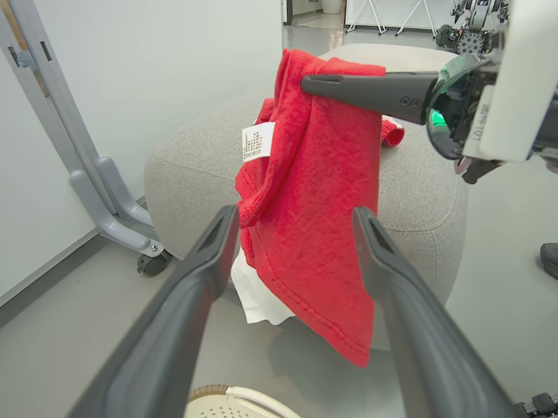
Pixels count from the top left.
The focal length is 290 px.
estimated depth of the spot at pixel (205, 58)	89.3 cm.
deeper of the spot at pixel (326, 370) and the spot at pixel (261, 188)	The spot at pixel (326, 370).
closer to camera (the spot at pixel (519, 371) vs the spot at pixel (447, 127))	The spot at pixel (447, 127).
closer one (the spot at pixel (540, 169), the spot at pixel (411, 184))	The spot at pixel (411, 184).
